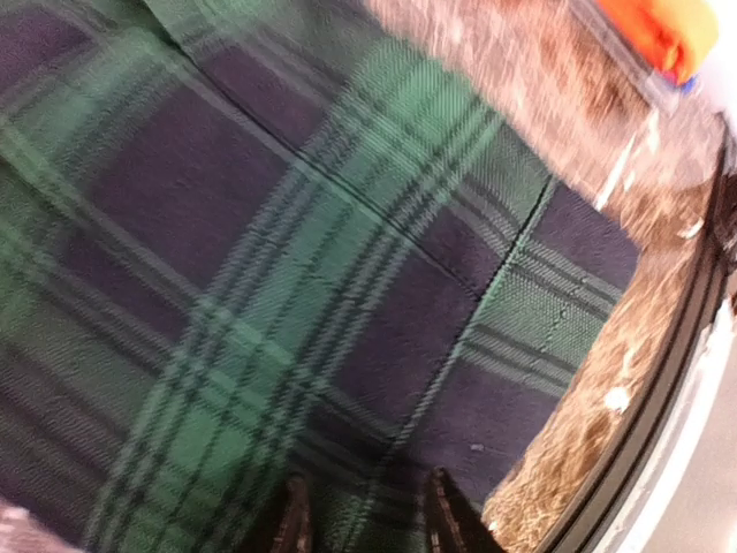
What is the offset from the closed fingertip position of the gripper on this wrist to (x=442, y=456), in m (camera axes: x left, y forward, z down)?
(-0.024, 0.022, 0.003)

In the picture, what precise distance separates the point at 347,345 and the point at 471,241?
0.05 meters

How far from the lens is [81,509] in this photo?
0.08 metres

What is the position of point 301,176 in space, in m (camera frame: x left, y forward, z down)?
(0.016, 0.108, -0.028)

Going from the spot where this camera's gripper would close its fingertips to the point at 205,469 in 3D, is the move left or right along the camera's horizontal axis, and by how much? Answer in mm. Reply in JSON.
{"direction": "left", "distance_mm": 43}

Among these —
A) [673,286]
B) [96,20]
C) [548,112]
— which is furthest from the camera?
[673,286]

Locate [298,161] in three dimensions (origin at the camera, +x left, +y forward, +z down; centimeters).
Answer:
(1.7, 10.8, -3.3)

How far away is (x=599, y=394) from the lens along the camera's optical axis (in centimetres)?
19.1

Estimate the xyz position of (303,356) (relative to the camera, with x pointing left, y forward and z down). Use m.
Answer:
(0.015, 0.106, 0.021)

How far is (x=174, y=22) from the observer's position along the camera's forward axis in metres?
0.10

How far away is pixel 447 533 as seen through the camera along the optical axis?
68mm

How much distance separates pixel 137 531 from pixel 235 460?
0.04 meters

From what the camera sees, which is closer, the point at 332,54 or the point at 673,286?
the point at 332,54

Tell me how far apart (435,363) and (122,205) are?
0.10 metres

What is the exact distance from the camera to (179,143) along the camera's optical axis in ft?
0.31

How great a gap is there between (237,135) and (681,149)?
398 mm

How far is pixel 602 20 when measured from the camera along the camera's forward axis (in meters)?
0.24

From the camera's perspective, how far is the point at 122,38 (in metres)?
0.09

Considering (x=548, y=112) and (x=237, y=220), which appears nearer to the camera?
(x=237, y=220)

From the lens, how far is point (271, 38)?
0.348 feet

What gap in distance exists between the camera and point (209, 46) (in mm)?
99

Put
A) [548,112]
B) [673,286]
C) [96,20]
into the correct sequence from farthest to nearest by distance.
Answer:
[673,286] > [548,112] > [96,20]

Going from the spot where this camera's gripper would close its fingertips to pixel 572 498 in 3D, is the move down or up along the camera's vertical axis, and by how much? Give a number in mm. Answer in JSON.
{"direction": "down", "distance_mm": 71}

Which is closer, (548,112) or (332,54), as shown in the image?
(332,54)

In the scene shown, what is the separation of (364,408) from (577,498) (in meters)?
0.17

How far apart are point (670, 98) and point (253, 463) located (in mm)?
399

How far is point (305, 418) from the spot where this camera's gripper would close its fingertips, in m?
0.03
